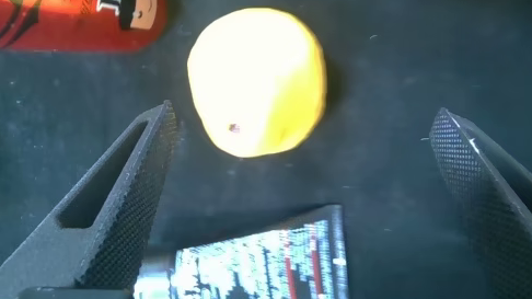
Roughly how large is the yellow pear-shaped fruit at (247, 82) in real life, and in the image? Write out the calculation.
Real span ≈ 6.0 cm
Edge pixels: (191, 93), (324, 69)
Span in pixels = √((324 − 191)² + (93 − 69)²) = 135 px
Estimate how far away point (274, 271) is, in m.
0.206
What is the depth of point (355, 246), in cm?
21.5
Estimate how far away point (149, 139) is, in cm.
10.6
